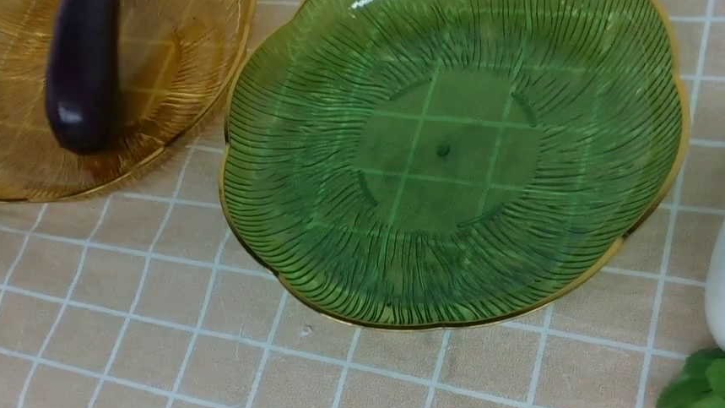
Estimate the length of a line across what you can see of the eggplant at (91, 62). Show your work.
Physical span ≈ 4.1 cm
Edge pixels: (48, 62), (117, 63)
Apparent span = sqrt((117 - 48)^2 + (63 - 62)^2) = 69 px
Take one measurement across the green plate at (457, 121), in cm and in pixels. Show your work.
Physical span ≈ 23.6 cm
Edge pixels: (227, 150), (685, 150)
Apparent span = 685 - 227 = 458 px
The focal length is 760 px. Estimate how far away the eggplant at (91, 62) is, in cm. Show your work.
Distance from the camera = focal length * physical span / apparent span = 760 * 4.1 / 69 = 45.2 cm
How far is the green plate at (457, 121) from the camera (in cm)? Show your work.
Distance from the camera = focal length * physical span / apparent span = 760 * 23.6 / 458 = 39.2 cm
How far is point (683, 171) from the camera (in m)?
0.387
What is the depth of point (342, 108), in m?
0.456
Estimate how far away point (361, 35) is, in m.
0.455
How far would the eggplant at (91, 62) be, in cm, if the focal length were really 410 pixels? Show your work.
Distance from the camera = focal length * physical span / apparent span = 410 * 4.1 / 69 = 24.4 cm
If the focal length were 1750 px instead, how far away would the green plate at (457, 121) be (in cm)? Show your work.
Distance from the camera = focal length * physical span / apparent span = 1750 * 23.6 / 458 = 90.2 cm
